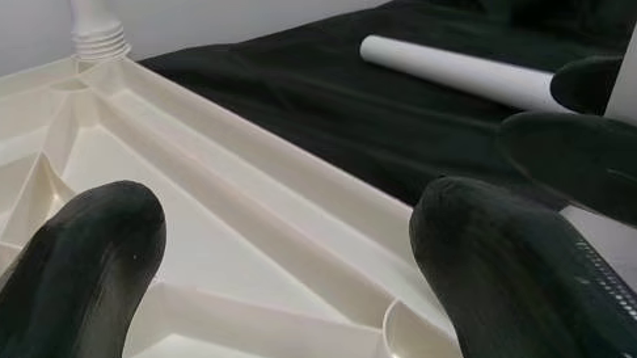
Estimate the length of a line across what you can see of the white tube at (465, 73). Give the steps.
Real size ≈ 2.9 cm
Endpoints: (462, 90), (469, 57)
Size in the image = √((469 - 462)² + (90 - 57)²) = 34 px
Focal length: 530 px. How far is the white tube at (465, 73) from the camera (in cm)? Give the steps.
Distance from the camera = focal length · real size / size in the image = 530 · 2.9 / 34 = 45.2 cm
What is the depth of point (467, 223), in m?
0.08
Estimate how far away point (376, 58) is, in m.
0.53
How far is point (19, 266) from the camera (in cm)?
6.8
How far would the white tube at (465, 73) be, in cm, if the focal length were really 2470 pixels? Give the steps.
Distance from the camera = focal length · real size / size in the image = 2470 · 2.9 / 34 = 210.7 cm
